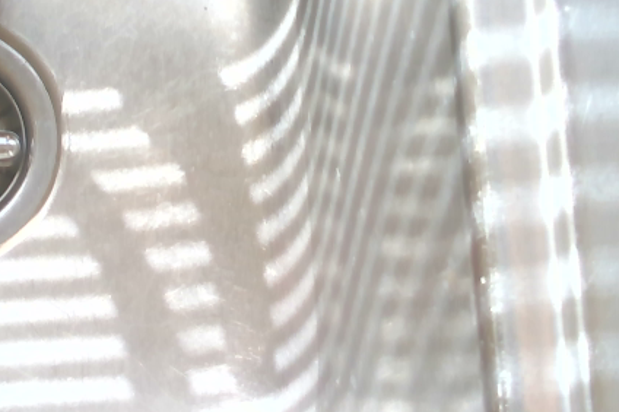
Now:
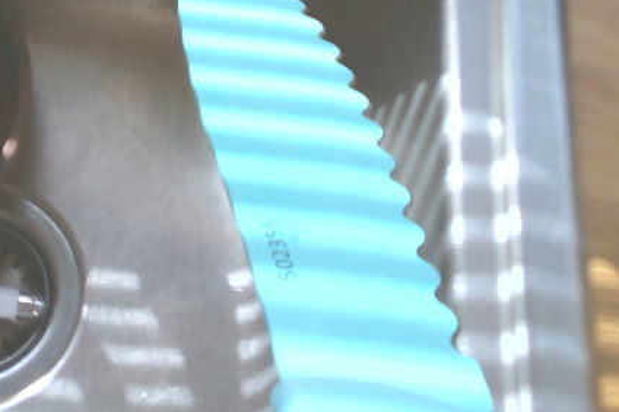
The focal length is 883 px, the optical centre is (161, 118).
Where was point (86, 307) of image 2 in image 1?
[67, 136]
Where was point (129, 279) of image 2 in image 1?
[109, 98]
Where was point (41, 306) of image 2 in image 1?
[16, 144]
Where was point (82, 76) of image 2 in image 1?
out of view
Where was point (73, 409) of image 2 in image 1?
[71, 246]
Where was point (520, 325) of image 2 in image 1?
[556, 86]
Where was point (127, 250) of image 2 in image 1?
[102, 65]
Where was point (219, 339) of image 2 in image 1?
[220, 146]
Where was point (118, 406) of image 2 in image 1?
[119, 235]
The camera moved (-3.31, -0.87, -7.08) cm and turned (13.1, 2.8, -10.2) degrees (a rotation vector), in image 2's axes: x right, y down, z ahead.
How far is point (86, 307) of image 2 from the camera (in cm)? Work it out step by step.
In image 1: (67, 136)
Lens distortion: small
Corrected for the turn = (67, 136) rotated by (-13.1, -2.8, 10.2) degrees = (0, 320)
Disparity in x = 0 - 86 = -86 px
Pixels from centre = 0 - 161 = -161 px
Depth = (focal length * move right - pixels from centre * move ahead) / disparity = (883 * (-3.31) - (-161) * (-7.08)) / (-86) = (-2922.73 - 1139.88) / (-86) = -4062.61 / (-86) = 47.2 cm
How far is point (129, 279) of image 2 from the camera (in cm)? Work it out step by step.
In image 1: (109, 98)
Lens distortion: small
Corrected for the turn = (109, 98) rotated by (-13.1, -2.8, 10.2) degrees = (50, 289)
Disparity in x = 50 - 129 = -79 px
Pixels from centre = 50 - 161 = -111 px
Depth = (focal length * move right - pixels from centre * move ahead) / disparity = (883 * (-3.31) - (-111) * (-7.08)) / (-79) = (-2922.73 - 785.88) / (-79) = -3708.61 / (-79) = 46.9 cm
